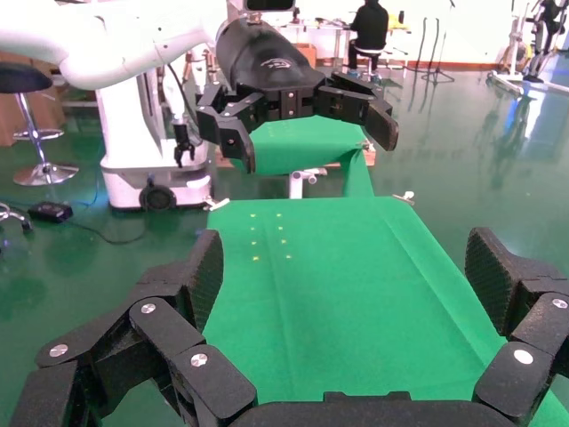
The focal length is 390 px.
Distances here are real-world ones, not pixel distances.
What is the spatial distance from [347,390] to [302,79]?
477 mm

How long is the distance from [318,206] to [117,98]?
1.190 m

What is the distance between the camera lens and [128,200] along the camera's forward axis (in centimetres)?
199.7

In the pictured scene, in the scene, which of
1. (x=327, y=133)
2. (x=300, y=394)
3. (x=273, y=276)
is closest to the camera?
(x=300, y=394)

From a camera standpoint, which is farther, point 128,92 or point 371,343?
point 128,92

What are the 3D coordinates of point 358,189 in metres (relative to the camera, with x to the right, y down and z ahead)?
(0.286, -0.094, 1.469)

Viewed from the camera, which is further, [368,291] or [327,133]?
[327,133]

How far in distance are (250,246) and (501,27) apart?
5560mm

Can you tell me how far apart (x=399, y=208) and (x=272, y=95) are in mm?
813

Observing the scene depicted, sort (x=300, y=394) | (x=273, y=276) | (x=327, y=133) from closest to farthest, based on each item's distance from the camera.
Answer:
(x=300, y=394)
(x=273, y=276)
(x=327, y=133)

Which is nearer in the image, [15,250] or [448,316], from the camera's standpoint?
[448,316]

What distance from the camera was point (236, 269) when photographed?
2.715 ft

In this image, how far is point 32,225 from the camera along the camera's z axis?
2003 millimetres

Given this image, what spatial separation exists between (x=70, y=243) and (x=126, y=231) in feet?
0.788

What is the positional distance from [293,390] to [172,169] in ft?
4.896

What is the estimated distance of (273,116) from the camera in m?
0.314

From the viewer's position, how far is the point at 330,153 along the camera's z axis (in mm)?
1431

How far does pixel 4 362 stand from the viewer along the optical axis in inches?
52.16

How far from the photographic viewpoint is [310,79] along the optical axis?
0.318 metres

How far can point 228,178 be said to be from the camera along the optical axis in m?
2.379

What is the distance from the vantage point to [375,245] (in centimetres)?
90.0

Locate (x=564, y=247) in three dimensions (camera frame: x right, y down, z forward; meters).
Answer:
(1.464, 0.179, 1.889)

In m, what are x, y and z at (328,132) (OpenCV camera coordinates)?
(0.173, -0.312, 1.498)
